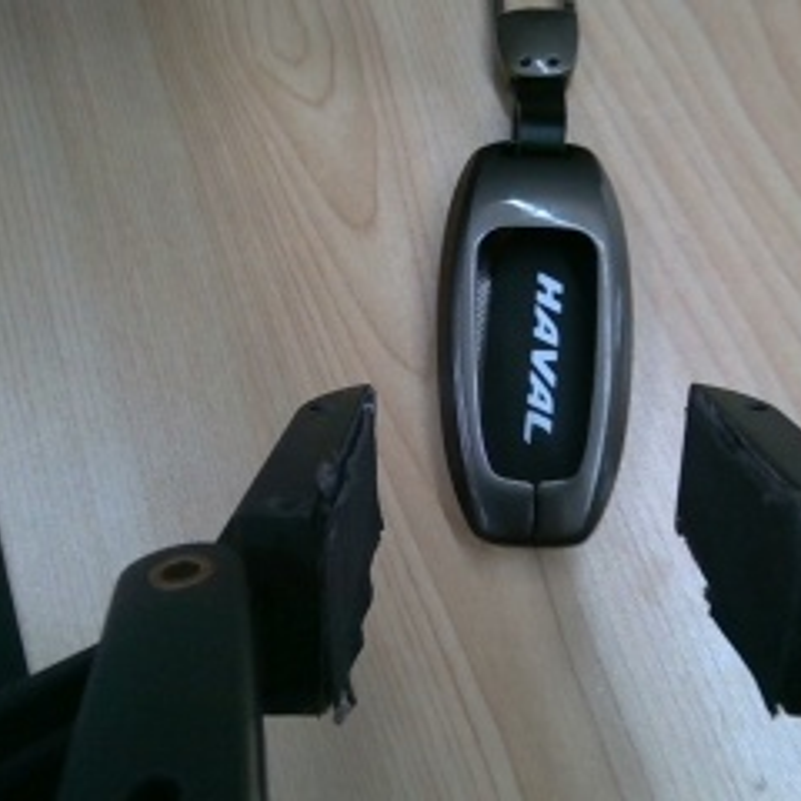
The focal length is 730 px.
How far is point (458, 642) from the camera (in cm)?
15.3
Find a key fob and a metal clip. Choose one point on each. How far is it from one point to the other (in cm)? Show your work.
Key fob: at (535, 292), depth ~ 15.8 cm
Metal clip: at (525, 61), depth ~ 17.5 cm
Difference in the image plane ~ 5.8 cm
Depth difference = 17.5 - 15.8 = 1.7 cm
Total distance = sqrt(difference in the image plane**2 + depth difference**2) = sqrt(5.8**2 + 1.7**2) = 6.0 cm
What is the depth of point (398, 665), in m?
0.152
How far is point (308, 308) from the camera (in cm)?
17.0
